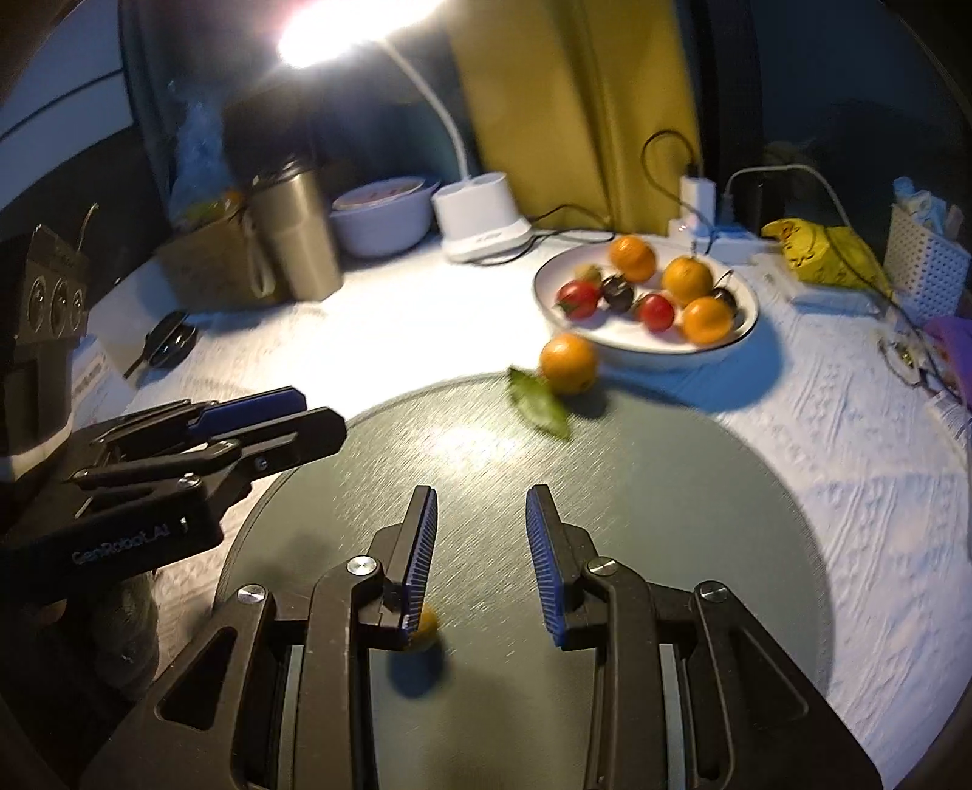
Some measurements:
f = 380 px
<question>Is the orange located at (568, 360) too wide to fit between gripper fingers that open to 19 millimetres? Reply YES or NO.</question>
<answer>YES.</answer>
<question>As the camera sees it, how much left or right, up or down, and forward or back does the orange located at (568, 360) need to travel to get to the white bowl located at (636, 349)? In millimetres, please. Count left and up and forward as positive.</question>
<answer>[-40, 7, -5]</answer>
